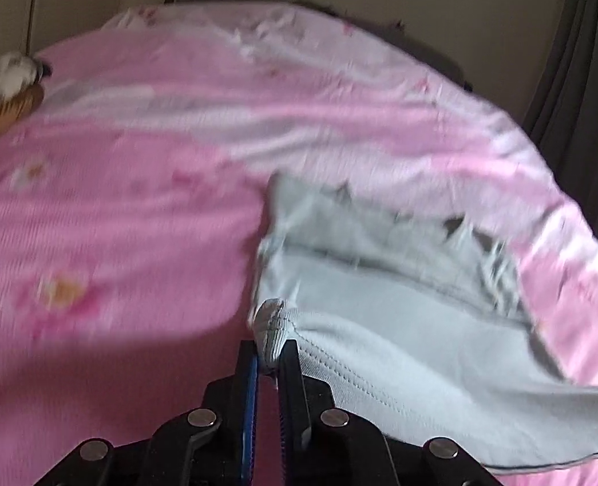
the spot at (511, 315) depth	0.328m.
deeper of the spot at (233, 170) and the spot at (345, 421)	The spot at (233, 170).
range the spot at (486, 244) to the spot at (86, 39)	0.897m.
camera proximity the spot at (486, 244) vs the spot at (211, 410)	The spot at (211, 410).
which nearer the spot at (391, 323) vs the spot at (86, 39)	The spot at (391, 323).
